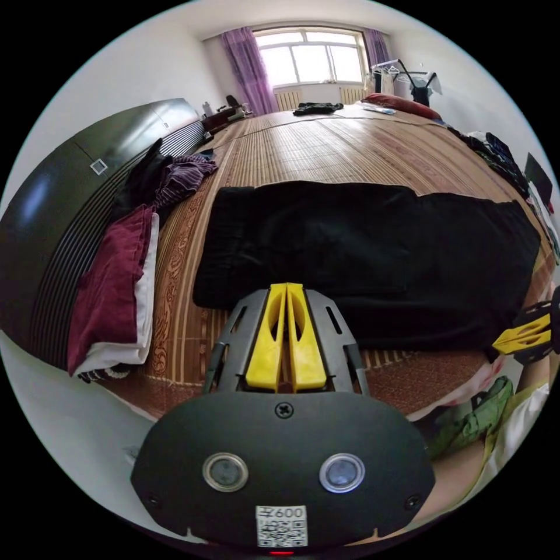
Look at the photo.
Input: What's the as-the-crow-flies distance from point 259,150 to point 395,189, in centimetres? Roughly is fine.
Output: 79
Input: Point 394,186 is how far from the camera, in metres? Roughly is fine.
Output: 0.35
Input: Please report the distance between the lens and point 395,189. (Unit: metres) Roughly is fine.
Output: 0.35
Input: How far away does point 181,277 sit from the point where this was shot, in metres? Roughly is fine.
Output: 0.41
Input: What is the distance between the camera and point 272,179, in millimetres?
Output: 555
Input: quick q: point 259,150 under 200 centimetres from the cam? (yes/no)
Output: Yes.
